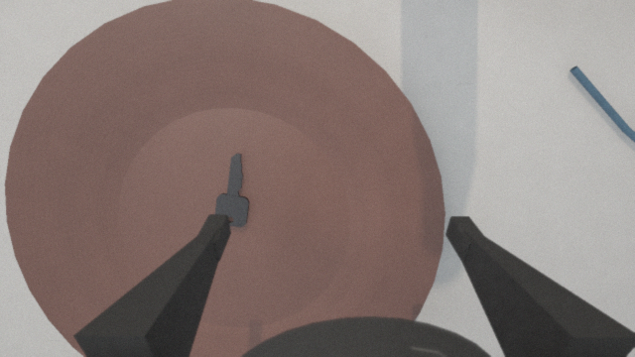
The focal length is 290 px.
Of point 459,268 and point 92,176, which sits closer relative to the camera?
point 92,176

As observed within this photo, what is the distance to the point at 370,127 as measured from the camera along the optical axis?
16.3 centimetres

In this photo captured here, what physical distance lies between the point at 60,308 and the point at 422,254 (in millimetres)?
226

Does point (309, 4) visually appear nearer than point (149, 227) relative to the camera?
Yes

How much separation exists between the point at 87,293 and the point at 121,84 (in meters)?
0.132

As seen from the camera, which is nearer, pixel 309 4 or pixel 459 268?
pixel 309 4

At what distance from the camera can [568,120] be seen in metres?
0.176

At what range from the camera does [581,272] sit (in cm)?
19.6

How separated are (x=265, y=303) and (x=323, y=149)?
0.112m

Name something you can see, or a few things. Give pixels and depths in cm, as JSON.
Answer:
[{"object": "key", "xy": [232, 196], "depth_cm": 17.7}, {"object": "plate", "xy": [169, 148], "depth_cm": 17.4}]

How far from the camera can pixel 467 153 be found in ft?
0.590

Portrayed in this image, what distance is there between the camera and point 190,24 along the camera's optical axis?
0.149 m

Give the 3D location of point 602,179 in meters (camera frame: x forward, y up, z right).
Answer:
(0.184, -0.001, 0.182)

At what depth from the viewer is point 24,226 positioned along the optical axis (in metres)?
0.169

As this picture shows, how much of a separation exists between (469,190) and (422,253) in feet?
0.169

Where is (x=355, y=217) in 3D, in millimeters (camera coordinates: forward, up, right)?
(182, -25, 24)

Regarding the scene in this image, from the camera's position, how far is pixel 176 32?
0.493 feet

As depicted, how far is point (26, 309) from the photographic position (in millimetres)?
199
